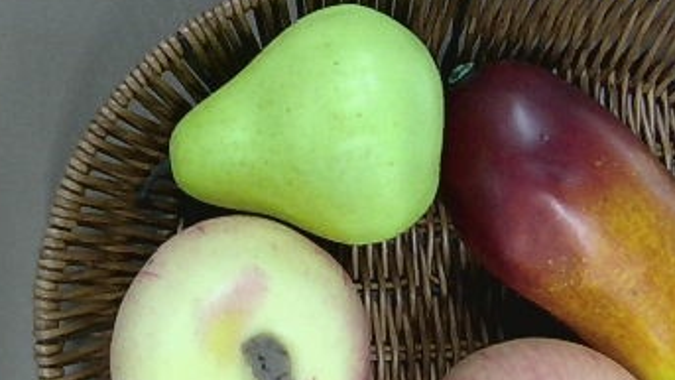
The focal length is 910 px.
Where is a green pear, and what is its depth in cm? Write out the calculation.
Pixel: (323, 134)
Edge pixels: (223, 86), (440, 151)
Apparent span = √((440 - 223)² + (151 - 86)²) = 227 px
True span ≈ 7.1 cm
Distance from the camera = focal length · true span / apparent span = 910 · 7.1 / 227 = 28.5 cm
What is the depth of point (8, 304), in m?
0.333
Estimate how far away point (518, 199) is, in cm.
28.0
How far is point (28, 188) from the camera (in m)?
0.336
